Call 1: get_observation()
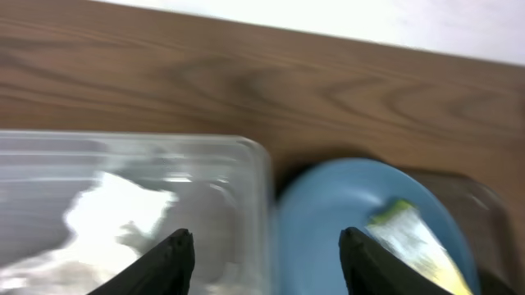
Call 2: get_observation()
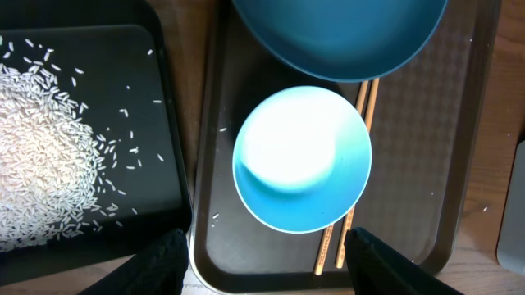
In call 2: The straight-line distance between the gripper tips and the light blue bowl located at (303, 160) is 17.2 cm.
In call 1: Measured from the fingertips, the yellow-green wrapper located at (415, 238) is 21.6 cm away.
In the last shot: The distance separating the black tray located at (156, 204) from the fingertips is 16.8 cm.
